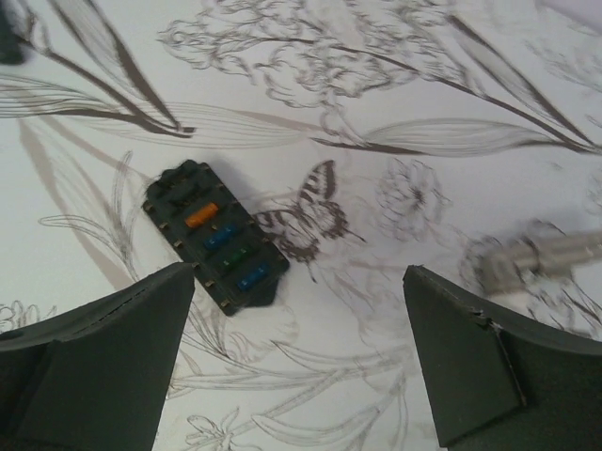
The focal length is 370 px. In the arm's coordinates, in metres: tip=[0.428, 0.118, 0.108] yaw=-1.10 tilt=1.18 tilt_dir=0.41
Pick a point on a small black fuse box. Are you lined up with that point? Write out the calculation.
Small black fuse box: at (195, 211)
Going straight down, the gripper lands at: (274, 298)
Error right in the picture ≈ -0.051 m
Error up in the picture ≈ 0.046 m
Picture right, in the arm's axes = (cos(yaw), sin(yaw)) = (cos(-1.10), sin(-1.10)) = (0.454, -0.891)
Picture up, in the arm's axes = (-sin(yaw), cos(yaw)) = (0.891, 0.454)
Move = error right * picture right + error up * picture up = -0.051 * (0.454, -0.891) + 0.046 * (0.891, 0.454) = (0.018, 0.066) m
Target = tip + move = (0.428, 0.118) + (0.018, 0.066) = (0.446, 0.184) m
Distance to move = sqrt(0.018^2 + 0.066^2) = 0.068 m
Lined up (within 0.02 m)? 0.068 >= 0.02, so no
